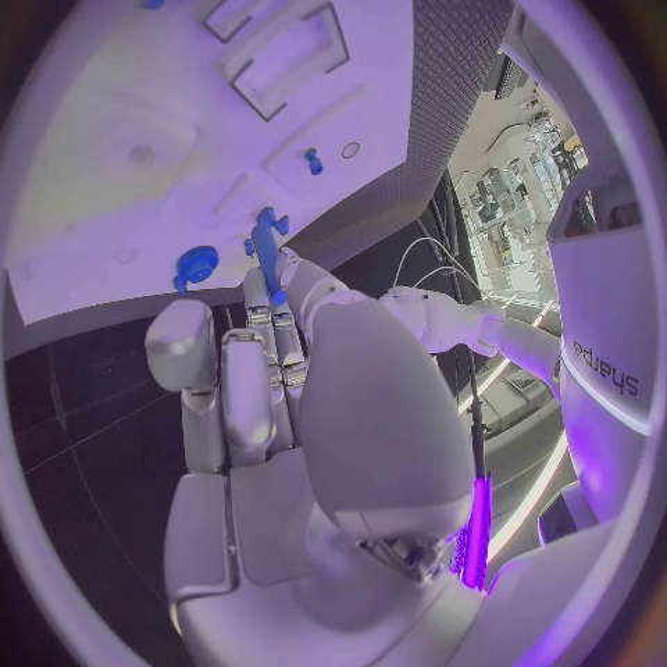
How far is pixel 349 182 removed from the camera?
0.241m

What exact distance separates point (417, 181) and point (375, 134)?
21.4 centimetres

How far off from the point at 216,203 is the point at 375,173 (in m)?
0.227

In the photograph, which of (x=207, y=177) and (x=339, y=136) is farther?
(x=339, y=136)

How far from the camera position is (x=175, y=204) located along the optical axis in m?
0.123

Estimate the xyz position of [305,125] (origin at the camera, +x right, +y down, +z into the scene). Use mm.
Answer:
(-19, -144, 124)

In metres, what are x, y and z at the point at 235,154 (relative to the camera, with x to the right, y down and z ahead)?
(-0.078, -0.120, 0.119)

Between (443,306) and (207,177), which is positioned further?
(443,306)

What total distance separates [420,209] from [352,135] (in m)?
0.453

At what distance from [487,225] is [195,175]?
412.5 centimetres

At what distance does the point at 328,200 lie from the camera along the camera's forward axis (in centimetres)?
26.5

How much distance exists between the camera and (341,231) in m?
0.419

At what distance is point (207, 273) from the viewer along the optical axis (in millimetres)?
226

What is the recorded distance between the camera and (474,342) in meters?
0.398

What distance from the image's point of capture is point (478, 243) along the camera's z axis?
2778 mm

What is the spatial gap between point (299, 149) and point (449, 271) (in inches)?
26.14

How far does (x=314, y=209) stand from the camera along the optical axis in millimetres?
269

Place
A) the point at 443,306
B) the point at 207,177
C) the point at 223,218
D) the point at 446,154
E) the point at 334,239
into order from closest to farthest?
1. the point at 207,177
2. the point at 223,218
3. the point at 446,154
4. the point at 443,306
5. the point at 334,239

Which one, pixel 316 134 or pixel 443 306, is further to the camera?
pixel 443 306

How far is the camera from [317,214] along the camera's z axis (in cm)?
29.0

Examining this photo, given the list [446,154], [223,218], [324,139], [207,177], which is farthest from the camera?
[446,154]

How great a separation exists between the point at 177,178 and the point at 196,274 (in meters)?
0.130

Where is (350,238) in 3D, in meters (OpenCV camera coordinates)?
(0.064, -0.208, 0.488)
